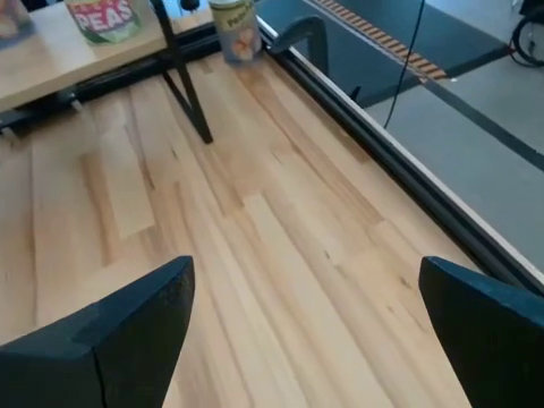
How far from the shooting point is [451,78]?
1.85 metres

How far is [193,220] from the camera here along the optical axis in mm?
409

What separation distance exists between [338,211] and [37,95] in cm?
31.5

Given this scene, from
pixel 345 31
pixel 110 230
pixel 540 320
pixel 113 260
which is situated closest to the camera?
pixel 540 320

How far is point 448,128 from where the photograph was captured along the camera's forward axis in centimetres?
163.6

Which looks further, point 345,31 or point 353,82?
point 345,31

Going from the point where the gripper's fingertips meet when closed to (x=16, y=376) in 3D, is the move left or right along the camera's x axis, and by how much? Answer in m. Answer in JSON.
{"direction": "left", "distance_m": 0.043}

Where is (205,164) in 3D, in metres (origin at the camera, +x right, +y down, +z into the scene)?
(-0.082, -0.049, 0.461)

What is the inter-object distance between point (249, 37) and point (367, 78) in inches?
60.71

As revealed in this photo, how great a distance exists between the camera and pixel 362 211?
38.3 centimetres

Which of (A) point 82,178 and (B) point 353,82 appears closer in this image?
(A) point 82,178

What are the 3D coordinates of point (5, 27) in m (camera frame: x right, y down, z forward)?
(-0.287, -0.190, 0.398)

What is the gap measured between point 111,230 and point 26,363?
0.40 meters

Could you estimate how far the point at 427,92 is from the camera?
1810 mm

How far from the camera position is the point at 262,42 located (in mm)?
610

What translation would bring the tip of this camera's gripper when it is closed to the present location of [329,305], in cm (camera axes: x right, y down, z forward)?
(3.9, 7.1, 21.6)

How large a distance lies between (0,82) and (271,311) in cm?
34.0

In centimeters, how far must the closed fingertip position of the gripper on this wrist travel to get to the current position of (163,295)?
4.5

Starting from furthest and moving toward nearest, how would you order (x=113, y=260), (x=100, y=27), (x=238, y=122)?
(x=238, y=122), (x=113, y=260), (x=100, y=27)

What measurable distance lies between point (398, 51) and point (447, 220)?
6.588 ft

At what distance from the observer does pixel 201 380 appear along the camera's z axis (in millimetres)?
301

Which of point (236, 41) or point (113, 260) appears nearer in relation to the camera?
point (113, 260)

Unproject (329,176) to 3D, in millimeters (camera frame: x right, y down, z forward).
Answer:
(66, -32, 420)

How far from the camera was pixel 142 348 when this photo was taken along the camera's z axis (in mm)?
74

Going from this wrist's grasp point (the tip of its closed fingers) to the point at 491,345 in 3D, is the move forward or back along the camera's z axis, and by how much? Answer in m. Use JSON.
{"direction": "back", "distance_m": 0.033}

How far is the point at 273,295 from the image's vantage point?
13.36 inches

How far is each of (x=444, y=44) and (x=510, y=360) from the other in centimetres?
237.8
